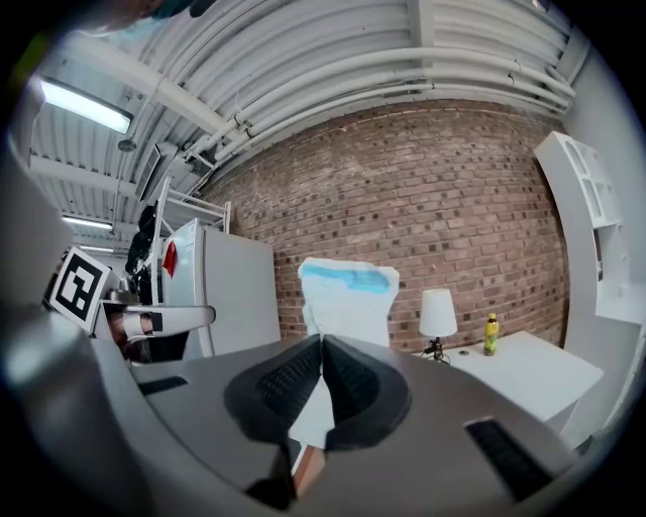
Give me the direct distance from the spot at [336, 218] to the spot at [408, 151].
[1] 684 mm [2] 184 mm [3] 1317 mm [4] 355 mm
[1]
What distance separates the spot at [272, 160] from the spot at [233, 181]?
[1] 944 mm [2] 1668 mm [3] 534 mm
[3]
Need depth of the spot at [233, 181] from the camera.
[1] 1399 mm [2] 709 mm [3] 2761 mm
[1]
Is the spot at [218, 335] nearer the camera than the spot at [451, 185], or is it the reverse?
[1] the spot at [218, 335] [2] the spot at [451, 185]
[1]
I want to know how far the spot at [282, 286] is from the camera.
[1] 5008 mm [2] 2294 mm [3] 1051 mm
[3]
